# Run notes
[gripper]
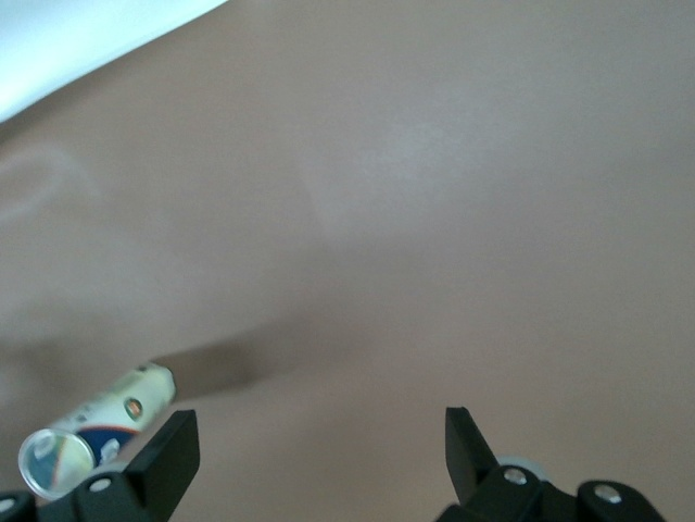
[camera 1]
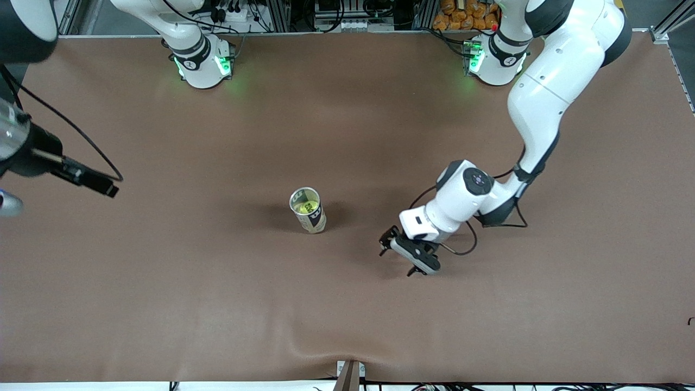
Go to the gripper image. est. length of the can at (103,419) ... 210 millimeters.
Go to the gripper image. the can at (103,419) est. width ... 70 millimeters.
